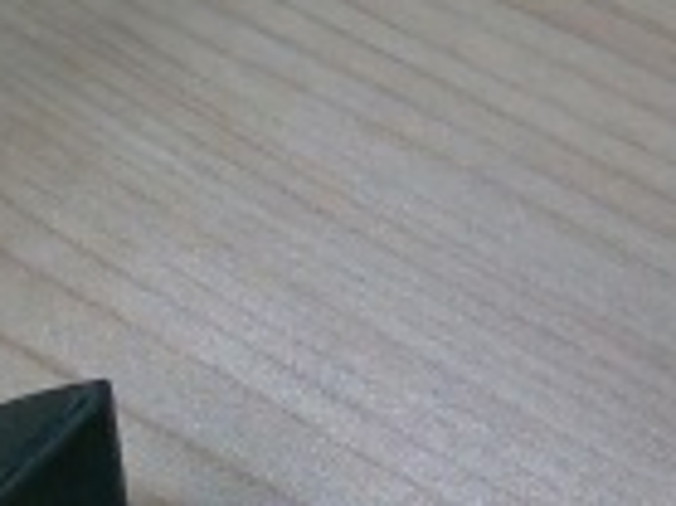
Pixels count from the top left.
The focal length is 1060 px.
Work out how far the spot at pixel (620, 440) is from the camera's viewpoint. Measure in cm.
Approximately 10.0 cm.
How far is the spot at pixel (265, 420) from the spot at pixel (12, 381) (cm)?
About 2.7 cm.
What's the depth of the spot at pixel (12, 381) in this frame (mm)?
About 116 mm.
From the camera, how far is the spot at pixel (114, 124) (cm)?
It's 13.1 cm away.
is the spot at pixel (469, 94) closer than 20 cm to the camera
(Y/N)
Y
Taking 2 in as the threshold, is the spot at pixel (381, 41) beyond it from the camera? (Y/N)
Y
